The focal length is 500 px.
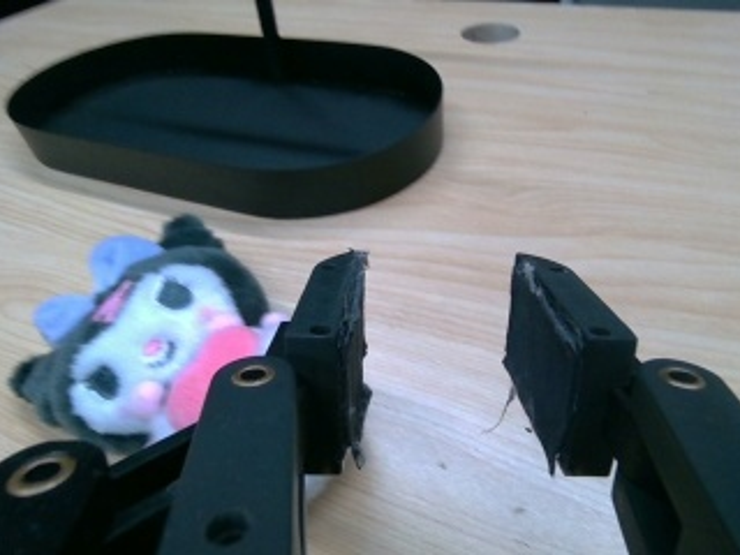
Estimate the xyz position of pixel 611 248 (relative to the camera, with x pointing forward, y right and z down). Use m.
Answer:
(0.220, 0.109, -0.013)

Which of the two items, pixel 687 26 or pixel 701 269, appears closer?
pixel 701 269

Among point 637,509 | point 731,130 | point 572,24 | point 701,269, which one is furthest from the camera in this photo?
point 572,24

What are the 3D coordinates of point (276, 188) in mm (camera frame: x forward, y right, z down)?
(248, -45, -43)

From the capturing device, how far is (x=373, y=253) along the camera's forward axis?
235 millimetres

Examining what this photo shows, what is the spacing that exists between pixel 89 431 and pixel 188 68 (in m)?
0.34

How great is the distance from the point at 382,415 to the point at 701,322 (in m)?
0.13

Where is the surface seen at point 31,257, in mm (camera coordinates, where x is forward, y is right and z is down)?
(260, -169, -10)

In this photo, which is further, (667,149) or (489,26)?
(489,26)

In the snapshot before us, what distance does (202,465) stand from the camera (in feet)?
0.18

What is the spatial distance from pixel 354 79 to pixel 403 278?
199mm

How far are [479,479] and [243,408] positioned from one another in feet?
0.36

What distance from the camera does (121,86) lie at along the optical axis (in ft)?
1.32

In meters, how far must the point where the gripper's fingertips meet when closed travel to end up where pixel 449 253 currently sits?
0.12

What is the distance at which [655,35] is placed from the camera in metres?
0.39

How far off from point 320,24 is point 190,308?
41.7 centimetres

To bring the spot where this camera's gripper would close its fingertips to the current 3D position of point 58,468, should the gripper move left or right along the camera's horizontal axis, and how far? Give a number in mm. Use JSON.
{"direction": "left", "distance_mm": 51}

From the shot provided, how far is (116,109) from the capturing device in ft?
1.24

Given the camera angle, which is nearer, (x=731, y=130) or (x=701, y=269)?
(x=701, y=269)

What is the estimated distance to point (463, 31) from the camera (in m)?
0.44

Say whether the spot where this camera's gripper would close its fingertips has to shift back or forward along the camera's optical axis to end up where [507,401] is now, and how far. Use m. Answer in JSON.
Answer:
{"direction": "forward", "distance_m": 0.059}

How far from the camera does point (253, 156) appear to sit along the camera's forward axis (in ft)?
1.01

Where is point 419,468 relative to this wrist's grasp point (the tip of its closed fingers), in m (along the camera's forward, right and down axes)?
(0.046, 0.001, 0.054)

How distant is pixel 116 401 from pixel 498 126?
0.845ft

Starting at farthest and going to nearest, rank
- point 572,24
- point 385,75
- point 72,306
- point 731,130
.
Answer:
point 572,24, point 385,75, point 731,130, point 72,306

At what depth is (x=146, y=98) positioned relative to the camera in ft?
1.27

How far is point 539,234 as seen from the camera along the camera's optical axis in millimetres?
232
